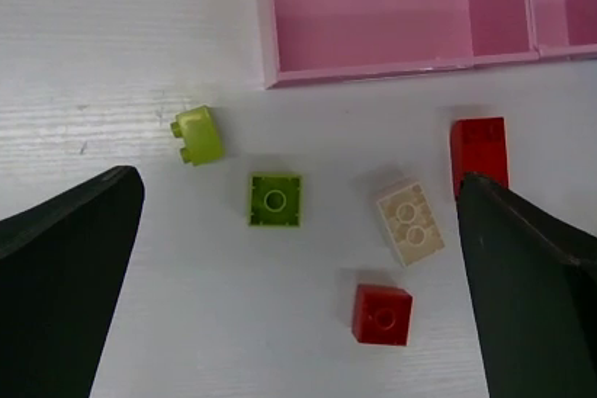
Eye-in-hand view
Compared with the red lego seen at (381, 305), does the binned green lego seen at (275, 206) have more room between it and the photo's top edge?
no
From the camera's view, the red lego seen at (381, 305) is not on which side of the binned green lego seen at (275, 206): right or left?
left
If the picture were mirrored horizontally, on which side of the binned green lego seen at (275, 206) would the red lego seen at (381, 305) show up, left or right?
left
